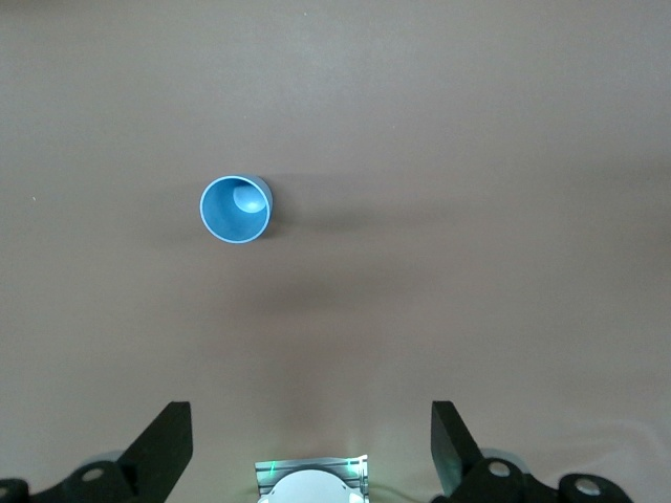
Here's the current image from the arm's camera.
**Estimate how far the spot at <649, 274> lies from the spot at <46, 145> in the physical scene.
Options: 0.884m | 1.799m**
0.884m

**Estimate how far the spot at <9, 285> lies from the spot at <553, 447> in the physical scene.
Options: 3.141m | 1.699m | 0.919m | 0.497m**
0.919m

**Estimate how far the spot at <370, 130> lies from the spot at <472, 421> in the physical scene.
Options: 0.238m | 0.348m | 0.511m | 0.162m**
0.511m

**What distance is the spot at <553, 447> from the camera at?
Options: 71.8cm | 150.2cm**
71.8cm

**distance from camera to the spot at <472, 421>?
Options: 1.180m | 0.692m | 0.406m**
0.692m

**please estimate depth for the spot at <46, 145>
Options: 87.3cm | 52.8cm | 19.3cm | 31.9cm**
52.8cm

